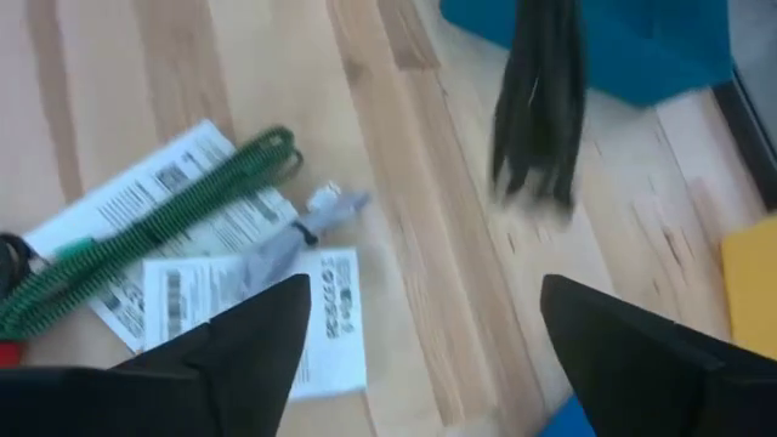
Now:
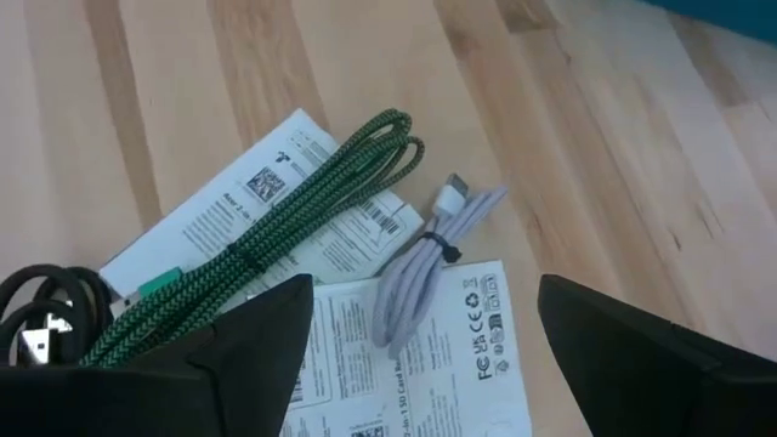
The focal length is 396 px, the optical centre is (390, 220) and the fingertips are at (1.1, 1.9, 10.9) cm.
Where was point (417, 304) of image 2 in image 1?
[279, 276]
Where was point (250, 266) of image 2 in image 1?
[150, 238]
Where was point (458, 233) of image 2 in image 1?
[320, 225]
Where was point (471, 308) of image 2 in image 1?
[326, 283]
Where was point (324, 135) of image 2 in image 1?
[225, 141]
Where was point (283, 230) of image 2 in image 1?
[181, 213]
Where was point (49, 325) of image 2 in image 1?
out of view
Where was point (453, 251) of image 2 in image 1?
[312, 238]
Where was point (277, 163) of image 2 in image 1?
[183, 160]
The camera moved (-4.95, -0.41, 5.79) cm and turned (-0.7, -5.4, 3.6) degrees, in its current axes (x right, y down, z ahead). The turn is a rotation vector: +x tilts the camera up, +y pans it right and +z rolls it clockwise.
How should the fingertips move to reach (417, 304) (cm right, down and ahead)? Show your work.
In image 1: (279, 276)
Lens distortion: small
Without the rotation = (279, 276) rotated by (0.7, 5.4, -3.6) degrees = (322, 275)
Parallax in x = 322 - 417 = -95 px
Pixels from centre = 322 - 390 = -68 px
Depth = (focal length · move right - pixels from centre · move ahead) / parallax = (396 · (-4.95) - (-68) · 5.79) / (-95) = (-1960.2 - (-393.72)) / (-95) = -1566.48 / (-95) = 16.5 cm
Right of the camera = (x - centre x) · depth / focal length = (417 - 390) · 16.5 / 396 = 1.1 cm
Down from the camera = (y - centre y) · depth / focal length = (304 - 220) · 16.5 / 396 = 3.5 cm
From the fingertips = (right, down, depth) - fingertips = (1.1, 3.5, 16.5) - (1.1, 1.9, 10.9) = (0.0, 1.6, 5.6) cm
Is that point where the fingertips would close? no
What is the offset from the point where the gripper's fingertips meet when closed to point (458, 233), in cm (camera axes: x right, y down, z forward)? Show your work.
In image 1: (320, 225)
Lens distortion: small
Without the rotation = (320, 225) rotated by (0.7, 5.4, -3.6) degrees = (358, 223)
Parallax in x = 358 - 458 = -100 px
Pixels from centre = 358 - 390 = -32 px
Depth = (focal length · move right - pixels from centre · move ahead) / parallax = (396 · (-4.95) - (-32) · 5.79) / (-100) = (-1960.2 - (-185.28)) / (-100) = -1774.92 / (-100) = 17.7 cm
Right of the camera = (x - centre x) · depth / focal length = (458 - 390) · 17.7 / 396 = 3.0 cm
Down from the camera = (y - centre y) · depth / focal length = (233 - 220) · 17.7 / 396 = 0.6 cm
From the fingertips = (right, down, depth) - fingertips = (3.0, 0.6, 17.7) - (1.1, 1.9, 10.9) = (1.9, -1.3, 6.8) cm
Is that point where the fingertips would close? no
